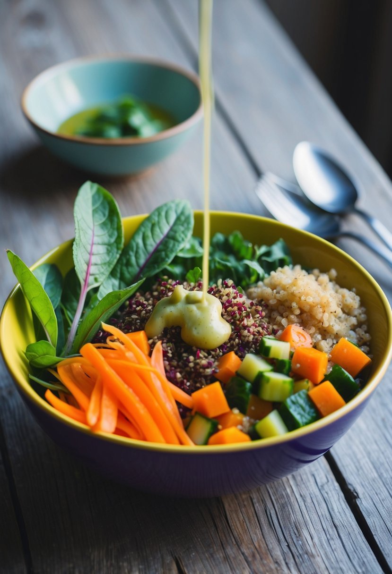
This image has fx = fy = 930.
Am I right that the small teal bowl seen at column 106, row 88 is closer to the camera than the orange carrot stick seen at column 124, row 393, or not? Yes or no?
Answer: No
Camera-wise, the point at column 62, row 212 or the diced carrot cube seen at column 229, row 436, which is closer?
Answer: diced carrot cube seen at column 229, row 436
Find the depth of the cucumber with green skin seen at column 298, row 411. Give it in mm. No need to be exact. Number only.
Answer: 428
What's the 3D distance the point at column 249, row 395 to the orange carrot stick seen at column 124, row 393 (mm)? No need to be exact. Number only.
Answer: 59
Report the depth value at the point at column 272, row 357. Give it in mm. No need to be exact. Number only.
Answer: 450
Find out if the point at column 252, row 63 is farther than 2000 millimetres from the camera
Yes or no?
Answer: No
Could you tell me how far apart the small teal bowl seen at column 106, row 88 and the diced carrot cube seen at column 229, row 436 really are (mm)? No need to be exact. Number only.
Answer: 422
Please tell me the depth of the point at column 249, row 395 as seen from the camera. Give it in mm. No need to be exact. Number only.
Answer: 436
